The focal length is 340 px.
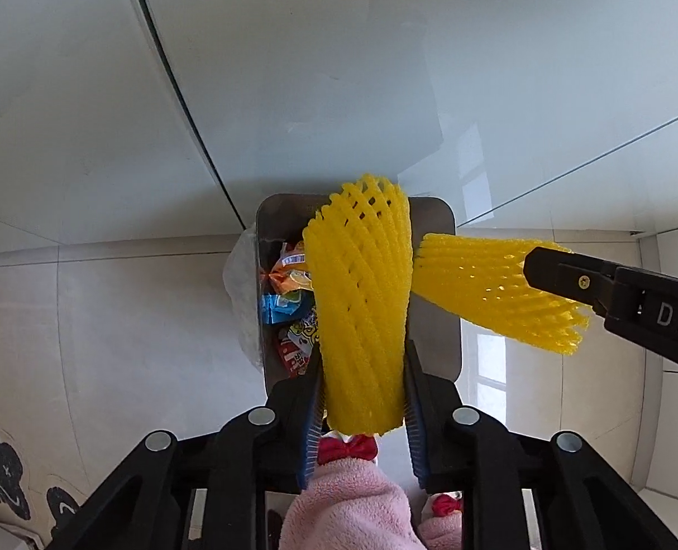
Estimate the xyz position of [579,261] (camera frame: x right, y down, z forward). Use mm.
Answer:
(91, -5, 108)

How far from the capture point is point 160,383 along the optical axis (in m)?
0.570

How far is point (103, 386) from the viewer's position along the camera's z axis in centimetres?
54.9

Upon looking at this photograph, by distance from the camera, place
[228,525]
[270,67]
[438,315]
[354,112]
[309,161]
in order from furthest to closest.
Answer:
[438,315] → [309,161] → [354,112] → [270,67] → [228,525]

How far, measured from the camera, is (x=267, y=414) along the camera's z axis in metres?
0.075

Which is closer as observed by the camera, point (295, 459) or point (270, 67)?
point (295, 459)

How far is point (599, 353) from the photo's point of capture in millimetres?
739

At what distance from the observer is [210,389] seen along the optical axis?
1.919 feet

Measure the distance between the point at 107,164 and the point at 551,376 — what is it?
3.029 feet

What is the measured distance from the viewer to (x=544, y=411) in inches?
27.20

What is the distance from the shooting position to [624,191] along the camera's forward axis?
14.34 inches

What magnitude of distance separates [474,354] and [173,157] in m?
0.649

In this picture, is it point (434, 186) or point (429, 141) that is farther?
point (434, 186)

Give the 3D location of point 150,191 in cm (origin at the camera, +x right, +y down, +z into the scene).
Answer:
(-20.4, -8.8, 32.2)

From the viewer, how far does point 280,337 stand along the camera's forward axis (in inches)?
15.27

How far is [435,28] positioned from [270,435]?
17.4cm

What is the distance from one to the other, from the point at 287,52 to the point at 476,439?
0.177 m

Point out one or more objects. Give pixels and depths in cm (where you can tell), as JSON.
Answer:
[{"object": "yellow foam fruit net", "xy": [360, 297]}, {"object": "white plastic bag", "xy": [243, 292], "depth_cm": 40.6}, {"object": "grey metal trash bin", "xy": [436, 314]}, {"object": "white wall", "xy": [366, 46], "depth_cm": 14.4}]
